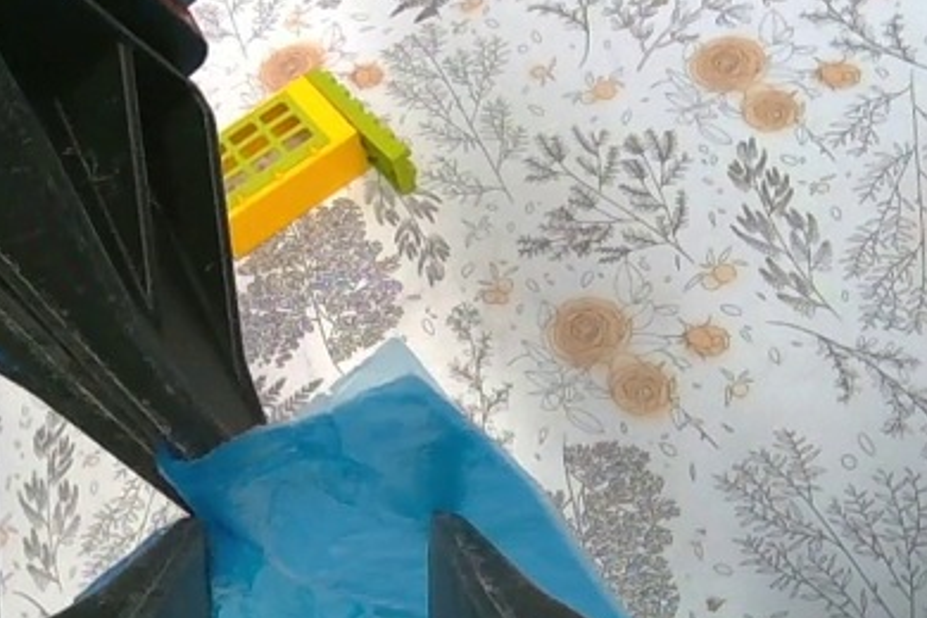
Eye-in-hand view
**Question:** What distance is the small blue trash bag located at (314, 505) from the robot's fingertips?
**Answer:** 0.006m

